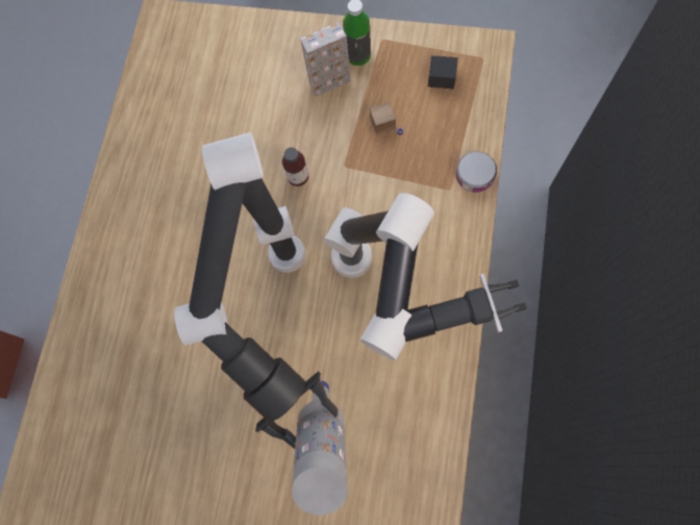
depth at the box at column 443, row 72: 1.51m
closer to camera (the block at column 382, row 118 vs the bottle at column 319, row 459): the bottle
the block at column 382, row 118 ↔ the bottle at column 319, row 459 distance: 0.83m
